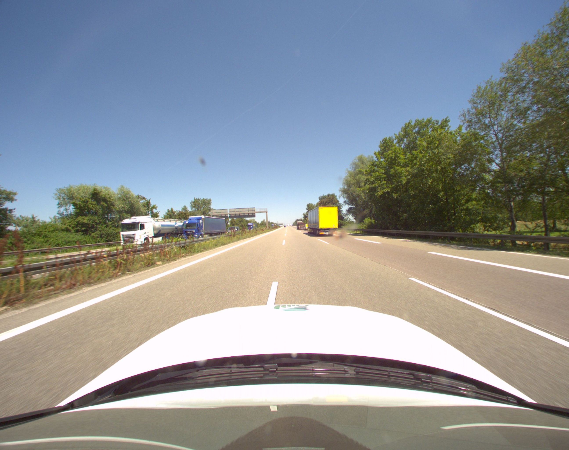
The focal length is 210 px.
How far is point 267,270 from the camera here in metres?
7.41

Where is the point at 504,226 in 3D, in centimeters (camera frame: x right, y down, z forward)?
(1602, 21, 1581)

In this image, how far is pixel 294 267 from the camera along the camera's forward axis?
25.7 ft

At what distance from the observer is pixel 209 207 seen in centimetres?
7540

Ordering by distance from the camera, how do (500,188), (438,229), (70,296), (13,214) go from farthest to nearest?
(13,214) → (438,229) → (500,188) → (70,296)

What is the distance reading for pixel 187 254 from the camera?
12696mm

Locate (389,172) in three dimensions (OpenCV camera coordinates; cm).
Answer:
(1283, -638, 2696)

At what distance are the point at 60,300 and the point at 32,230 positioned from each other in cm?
3161

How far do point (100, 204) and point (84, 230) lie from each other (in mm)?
4533

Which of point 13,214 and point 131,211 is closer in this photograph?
point 13,214

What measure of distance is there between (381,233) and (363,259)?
2270cm

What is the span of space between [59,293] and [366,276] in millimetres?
8260

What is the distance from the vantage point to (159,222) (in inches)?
1257

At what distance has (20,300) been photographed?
4.84 metres

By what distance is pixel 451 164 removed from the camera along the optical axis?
1744 centimetres

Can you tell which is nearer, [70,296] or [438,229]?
[70,296]

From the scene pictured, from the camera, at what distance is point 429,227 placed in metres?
19.7

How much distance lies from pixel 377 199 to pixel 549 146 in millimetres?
14917

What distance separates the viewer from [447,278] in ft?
18.9

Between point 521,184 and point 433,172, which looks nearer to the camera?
point 521,184

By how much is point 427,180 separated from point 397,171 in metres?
6.39

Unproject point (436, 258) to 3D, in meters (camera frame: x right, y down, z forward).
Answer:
(6.29, 1.45, 9.04)

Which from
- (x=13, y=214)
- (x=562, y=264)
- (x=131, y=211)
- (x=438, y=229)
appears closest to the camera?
(x=562, y=264)
